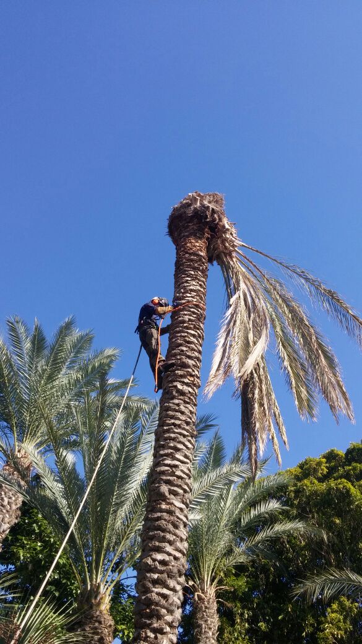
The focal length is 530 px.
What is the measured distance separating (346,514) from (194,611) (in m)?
4.51

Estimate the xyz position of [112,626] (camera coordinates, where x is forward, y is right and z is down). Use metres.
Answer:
(7.71, -0.99, 4.40)

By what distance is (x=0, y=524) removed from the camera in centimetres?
965

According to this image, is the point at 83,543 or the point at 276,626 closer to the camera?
the point at 83,543

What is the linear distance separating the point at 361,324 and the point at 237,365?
2.94 meters

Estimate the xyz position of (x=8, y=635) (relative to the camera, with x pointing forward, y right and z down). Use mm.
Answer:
(5137, -1657, 3012)

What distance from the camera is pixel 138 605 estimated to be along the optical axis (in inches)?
198

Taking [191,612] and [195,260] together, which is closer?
[195,260]

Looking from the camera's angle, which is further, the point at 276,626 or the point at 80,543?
the point at 276,626

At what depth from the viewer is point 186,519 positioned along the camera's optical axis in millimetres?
5688

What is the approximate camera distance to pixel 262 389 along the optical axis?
8758 millimetres

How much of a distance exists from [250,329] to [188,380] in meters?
2.59

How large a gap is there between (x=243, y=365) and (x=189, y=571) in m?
7.12

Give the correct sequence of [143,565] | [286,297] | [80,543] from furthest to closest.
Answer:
[286,297] > [80,543] > [143,565]

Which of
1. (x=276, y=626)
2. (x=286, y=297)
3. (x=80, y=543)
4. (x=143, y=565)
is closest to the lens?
(x=143, y=565)

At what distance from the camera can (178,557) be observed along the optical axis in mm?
5344

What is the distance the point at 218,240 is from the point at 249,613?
9318mm

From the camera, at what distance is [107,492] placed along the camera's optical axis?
8234 millimetres

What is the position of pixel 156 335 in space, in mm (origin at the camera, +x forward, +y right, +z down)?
(8266, -374, 206)

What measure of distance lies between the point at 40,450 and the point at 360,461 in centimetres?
946

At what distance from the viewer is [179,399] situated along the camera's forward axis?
21.6 feet

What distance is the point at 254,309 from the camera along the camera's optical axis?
9656mm

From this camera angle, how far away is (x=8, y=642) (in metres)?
5.06
